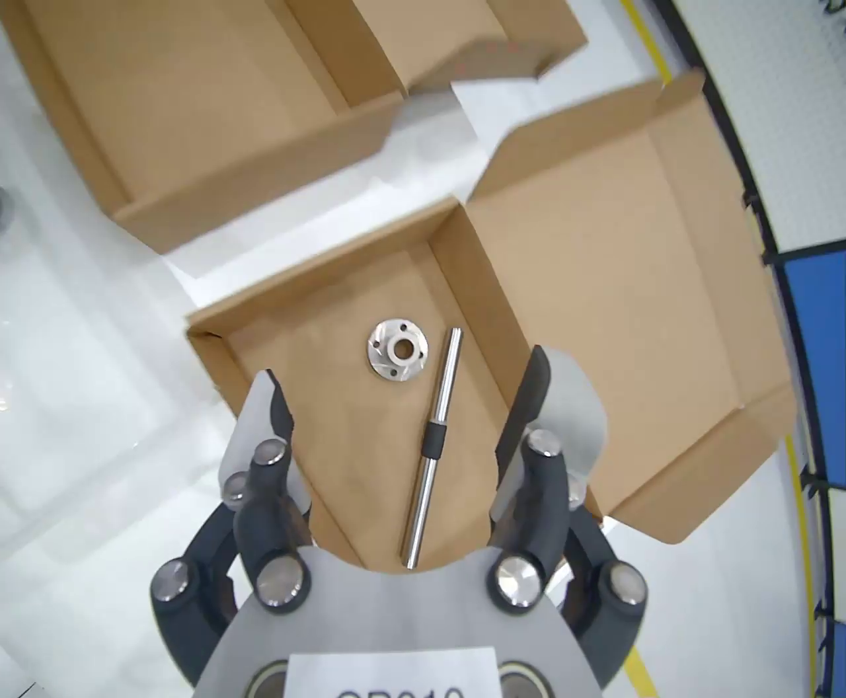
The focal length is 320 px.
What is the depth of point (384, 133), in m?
0.262
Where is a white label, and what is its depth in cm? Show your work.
Pixel: (445, 672)
Edges: (287, 672), (498, 672)
Size in pixels = 498 - 287 = 211 px
True size ≈ 3.2 cm
Distance = focal length * true size / size in pixels = 320 * 3.2 / 211 = 4.9 cm
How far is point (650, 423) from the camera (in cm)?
28.1
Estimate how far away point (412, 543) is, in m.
0.279
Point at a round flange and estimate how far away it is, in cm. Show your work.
Pixel: (398, 348)
Edges: (397, 318), (397, 381)
Size in pixels = 381 - 318 = 63 px
True size ≈ 5.6 cm
Distance = focal length * true size / size in pixels = 320 * 5.6 / 63 = 28.4 cm
